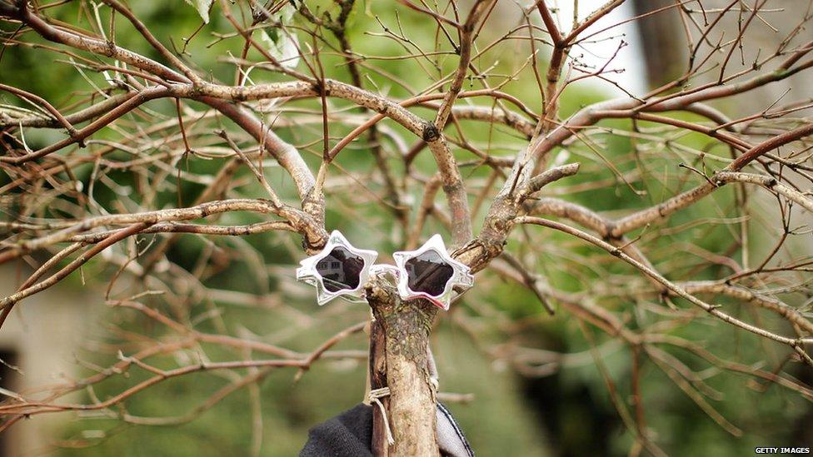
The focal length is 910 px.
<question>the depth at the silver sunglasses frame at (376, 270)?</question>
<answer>About 78.1 centimetres from the camera.</answer>
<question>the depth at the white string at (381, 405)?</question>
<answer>About 77.8 centimetres from the camera.</answer>
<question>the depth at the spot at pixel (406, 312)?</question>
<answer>About 79.6 centimetres from the camera.</answer>
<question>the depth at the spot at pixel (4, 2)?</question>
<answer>About 70.5 centimetres from the camera.</answer>
